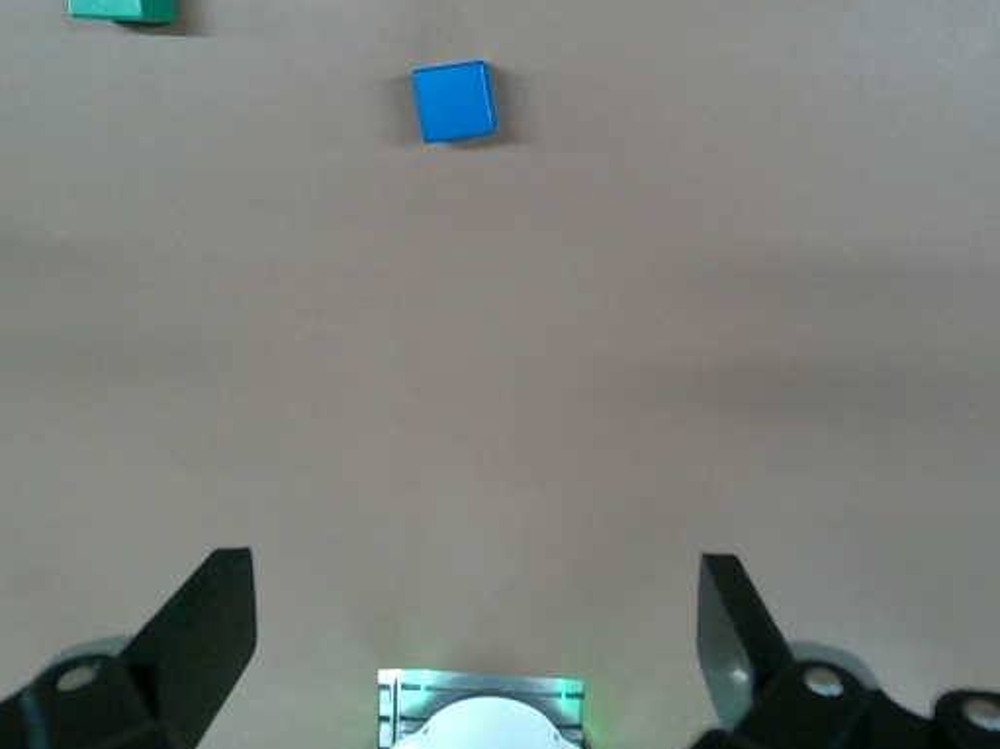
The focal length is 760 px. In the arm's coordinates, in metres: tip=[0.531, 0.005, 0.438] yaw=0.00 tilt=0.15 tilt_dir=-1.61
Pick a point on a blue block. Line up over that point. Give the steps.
Blue block: at (454, 92)
Where the gripper would land: (518, 226)
Gap right in the picture: about -0.041 m
Gap up in the picture: about 0.101 m
Picture right, in the arm's axes = (cos(yaw), sin(yaw)) = (cos(0.00), sin(0.00)) = (1.000, 0.000)
Picture up, in the arm's axes = (-sin(yaw), cos(yaw)) = (0.000, 1.000)
Move = gap right * picture right + gap up * picture up = -0.041 * (1.000, 0.000) + 0.101 * (0.000, 1.000) = (-0.041, 0.101) m
Target = tip + move = (0.531, 0.005) + (-0.041, 0.101) = (0.490, 0.106) m
Length of the move = sqrt((-0.041)^2 + 0.101^2) = 0.109 m
Already lined up (within 0.02 m)? 0.109 >= 0.02, so no
